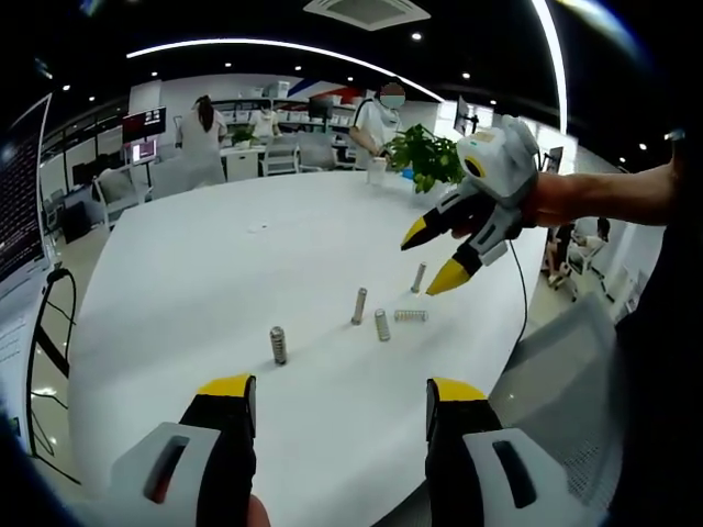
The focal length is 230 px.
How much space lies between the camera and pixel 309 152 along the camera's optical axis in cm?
212.2

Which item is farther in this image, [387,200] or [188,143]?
[188,143]

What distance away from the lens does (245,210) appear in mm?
659

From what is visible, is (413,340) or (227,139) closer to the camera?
(413,340)

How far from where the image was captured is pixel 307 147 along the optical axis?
2.13 metres

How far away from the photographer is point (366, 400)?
0.23 m

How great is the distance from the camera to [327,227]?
0.59 metres

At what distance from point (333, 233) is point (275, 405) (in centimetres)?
43.7

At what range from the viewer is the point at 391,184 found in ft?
3.87

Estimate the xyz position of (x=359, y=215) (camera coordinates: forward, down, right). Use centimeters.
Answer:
(69.9, -17.7, 4.2)

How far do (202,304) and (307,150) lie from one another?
2223mm

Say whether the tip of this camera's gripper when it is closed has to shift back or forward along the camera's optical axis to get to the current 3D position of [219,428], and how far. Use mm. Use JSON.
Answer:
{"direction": "back", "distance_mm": 64}

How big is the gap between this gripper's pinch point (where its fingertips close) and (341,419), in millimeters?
134

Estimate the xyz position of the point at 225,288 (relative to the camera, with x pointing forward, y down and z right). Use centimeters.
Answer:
(35.7, 2.5, -20.3)

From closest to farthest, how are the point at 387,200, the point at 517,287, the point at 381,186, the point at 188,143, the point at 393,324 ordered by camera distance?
the point at 393,324 → the point at 517,287 → the point at 387,200 → the point at 381,186 → the point at 188,143

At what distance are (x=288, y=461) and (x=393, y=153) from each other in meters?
0.99

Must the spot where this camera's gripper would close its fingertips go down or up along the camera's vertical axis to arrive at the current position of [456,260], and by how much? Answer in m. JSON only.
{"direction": "up", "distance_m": 0.072}

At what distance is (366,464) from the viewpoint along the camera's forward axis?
6.65 inches

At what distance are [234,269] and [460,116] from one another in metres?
2.24

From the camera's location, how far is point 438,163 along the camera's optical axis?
735mm

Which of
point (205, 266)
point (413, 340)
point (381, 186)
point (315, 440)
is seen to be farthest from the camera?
point (381, 186)

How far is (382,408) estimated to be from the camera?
0.22m

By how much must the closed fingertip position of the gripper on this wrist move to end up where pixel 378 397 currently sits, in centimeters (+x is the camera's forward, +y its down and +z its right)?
(12.0, 8.2, 3.3)

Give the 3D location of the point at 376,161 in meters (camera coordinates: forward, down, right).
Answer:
(0.986, -0.517, 0.140)

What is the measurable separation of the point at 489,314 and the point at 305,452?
37.9 centimetres

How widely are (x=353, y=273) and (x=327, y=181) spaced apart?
782mm

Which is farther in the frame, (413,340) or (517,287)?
(517,287)
